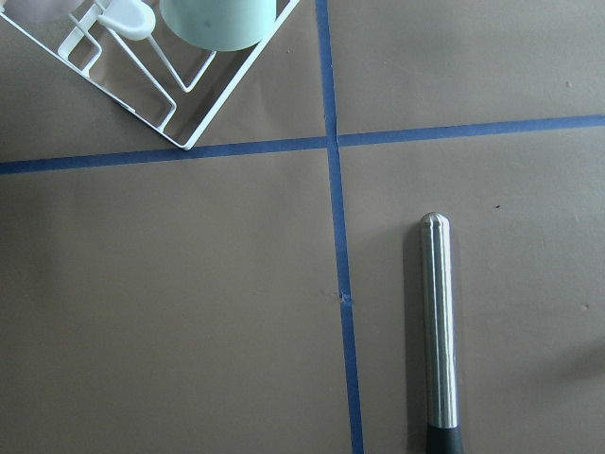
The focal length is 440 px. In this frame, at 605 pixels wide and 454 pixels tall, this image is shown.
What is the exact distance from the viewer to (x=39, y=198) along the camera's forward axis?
0.363 metres

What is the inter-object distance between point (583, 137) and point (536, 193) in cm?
6.3

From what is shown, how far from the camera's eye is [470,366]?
1.219 feet

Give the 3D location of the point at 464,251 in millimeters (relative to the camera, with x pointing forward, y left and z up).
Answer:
(372, -137, -18)

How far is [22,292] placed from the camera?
362 millimetres

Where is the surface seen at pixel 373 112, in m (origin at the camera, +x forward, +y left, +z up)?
(0.370, -0.060, 0.099)

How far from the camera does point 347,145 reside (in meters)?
0.370

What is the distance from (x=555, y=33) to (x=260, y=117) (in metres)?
0.262

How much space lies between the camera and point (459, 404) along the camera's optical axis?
371 millimetres

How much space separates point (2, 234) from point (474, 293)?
1.301 feet

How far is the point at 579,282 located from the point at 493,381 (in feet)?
0.366

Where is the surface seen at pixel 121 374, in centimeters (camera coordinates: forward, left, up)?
(36.4, 15.0, -12.0)

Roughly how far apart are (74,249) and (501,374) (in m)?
0.373

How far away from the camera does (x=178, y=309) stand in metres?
0.366

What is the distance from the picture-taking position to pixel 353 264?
0.369 m

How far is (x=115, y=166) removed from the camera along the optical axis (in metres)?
0.365

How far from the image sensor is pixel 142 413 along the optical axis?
365 millimetres

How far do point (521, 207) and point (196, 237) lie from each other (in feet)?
0.904
